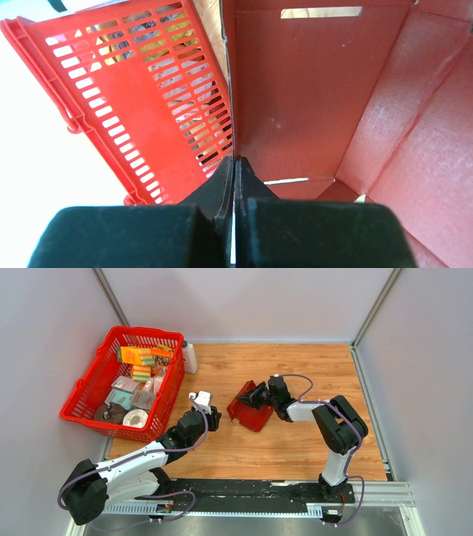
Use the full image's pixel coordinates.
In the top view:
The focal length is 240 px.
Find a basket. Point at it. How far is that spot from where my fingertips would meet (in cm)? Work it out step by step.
Where the fingertips would meet: at (224, 161), depth ≈ 14.9 cm
Basket: at (139, 94), depth ≈ 36.8 cm
Ahead = object depth − fingertip depth = 36.8 − 14.9 = 21.9 cm
Right of the fingertips ≈ -14.0 cm
Down from the fingertips ≈ -7.6 cm
Distance = √(ahead² + right² + down²) = √(21.9² + (-14.0)² + (-7.6)²) = 27.1 cm
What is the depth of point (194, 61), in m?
0.404
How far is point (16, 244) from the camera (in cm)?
63.5
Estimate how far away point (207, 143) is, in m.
0.438
